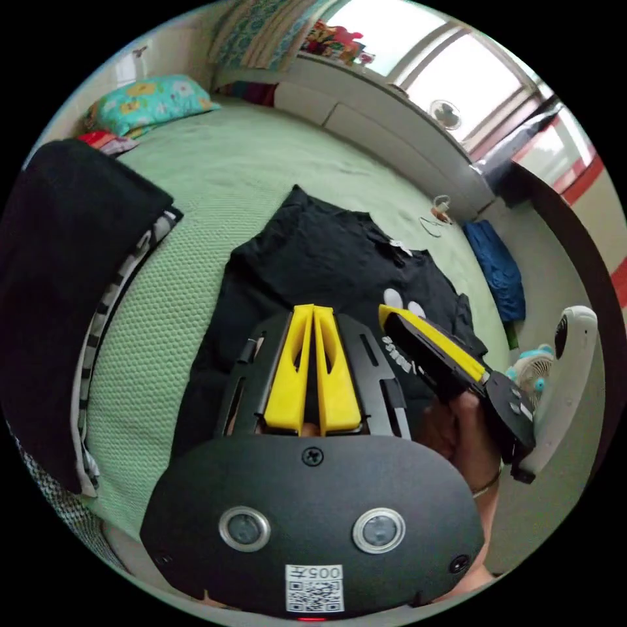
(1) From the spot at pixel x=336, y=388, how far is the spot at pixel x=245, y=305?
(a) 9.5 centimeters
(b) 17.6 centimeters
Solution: (b) 17.6 centimeters
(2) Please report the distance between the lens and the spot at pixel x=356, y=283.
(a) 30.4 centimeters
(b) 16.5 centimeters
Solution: (a) 30.4 centimeters
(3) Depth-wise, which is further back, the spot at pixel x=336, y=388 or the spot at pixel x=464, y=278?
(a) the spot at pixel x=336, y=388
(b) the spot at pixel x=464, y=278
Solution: (b) the spot at pixel x=464, y=278
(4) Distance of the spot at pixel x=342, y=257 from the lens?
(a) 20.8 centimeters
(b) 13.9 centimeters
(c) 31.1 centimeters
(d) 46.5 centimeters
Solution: (c) 31.1 centimeters
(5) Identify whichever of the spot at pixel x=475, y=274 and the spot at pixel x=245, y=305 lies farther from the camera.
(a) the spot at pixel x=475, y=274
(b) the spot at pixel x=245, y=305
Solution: (a) the spot at pixel x=475, y=274
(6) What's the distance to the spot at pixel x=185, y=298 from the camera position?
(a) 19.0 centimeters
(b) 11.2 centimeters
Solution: (a) 19.0 centimeters
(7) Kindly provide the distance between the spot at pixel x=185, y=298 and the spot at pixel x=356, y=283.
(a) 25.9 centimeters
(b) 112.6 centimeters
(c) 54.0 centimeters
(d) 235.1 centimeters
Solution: (a) 25.9 centimeters
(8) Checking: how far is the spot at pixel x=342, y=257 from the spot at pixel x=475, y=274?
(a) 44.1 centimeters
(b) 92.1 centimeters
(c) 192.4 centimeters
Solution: (b) 92.1 centimeters
